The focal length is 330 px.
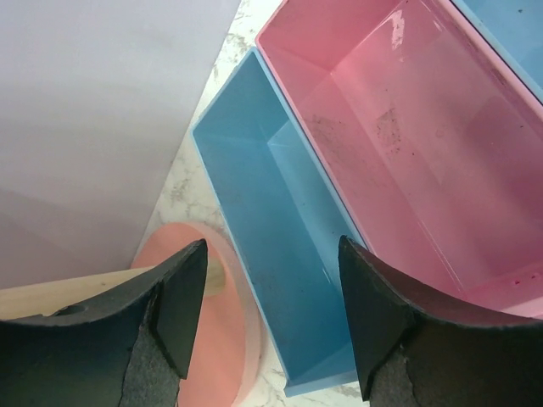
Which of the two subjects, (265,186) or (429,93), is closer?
(429,93)

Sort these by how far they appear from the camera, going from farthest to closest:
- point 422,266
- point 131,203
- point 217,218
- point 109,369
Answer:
1. point 131,203
2. point 217,218
3. point 422,266
4. point 109,369

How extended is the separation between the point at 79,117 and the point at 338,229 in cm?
23.0

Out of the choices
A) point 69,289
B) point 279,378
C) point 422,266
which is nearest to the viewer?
point 422,266

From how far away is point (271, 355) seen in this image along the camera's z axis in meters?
0.27

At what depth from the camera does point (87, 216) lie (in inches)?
13.45

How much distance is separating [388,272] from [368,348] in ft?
0.08

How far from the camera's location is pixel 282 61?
17.8 cm

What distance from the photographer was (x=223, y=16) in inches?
11.42

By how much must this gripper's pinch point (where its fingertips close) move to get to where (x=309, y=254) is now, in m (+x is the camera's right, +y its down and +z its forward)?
(0.023, 0.014, 0.065)

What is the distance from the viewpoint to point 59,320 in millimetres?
61

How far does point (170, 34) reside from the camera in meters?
0.27

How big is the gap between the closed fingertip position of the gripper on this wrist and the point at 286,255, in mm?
58

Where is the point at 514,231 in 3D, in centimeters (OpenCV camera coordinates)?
(10.8, 1.2, 15.0)

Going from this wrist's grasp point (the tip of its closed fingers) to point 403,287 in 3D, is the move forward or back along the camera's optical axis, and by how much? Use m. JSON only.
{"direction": "back", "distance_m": 0.059}

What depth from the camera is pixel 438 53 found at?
166 millimetres

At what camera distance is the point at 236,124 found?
0.720 feet

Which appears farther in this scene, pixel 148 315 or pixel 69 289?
pixel 69 289

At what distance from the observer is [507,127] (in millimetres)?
149

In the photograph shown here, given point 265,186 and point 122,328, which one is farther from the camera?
point 265,186

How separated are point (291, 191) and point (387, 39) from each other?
10.7 cm

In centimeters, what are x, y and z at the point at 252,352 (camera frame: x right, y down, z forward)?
(-1.8, 11.3, 25.4)

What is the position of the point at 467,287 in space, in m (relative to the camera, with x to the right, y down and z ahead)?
(0.094, 0.040, 0.162)

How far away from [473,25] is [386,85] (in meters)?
0.07

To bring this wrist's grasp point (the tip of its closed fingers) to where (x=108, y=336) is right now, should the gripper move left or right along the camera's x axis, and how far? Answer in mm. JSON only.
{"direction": "left", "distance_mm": 30}

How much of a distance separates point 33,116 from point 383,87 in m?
0.26

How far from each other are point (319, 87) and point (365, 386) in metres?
0.15
